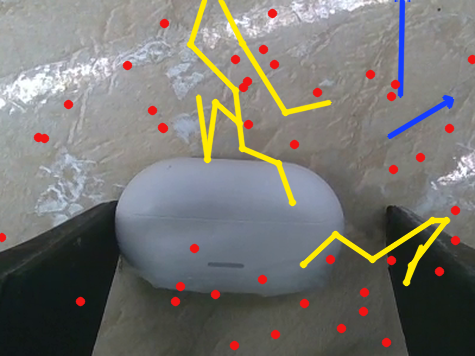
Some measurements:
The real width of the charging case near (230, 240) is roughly 4.0 cm.
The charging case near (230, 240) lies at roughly 12.9 cm from the camera.
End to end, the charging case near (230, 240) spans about 6.8 cm.
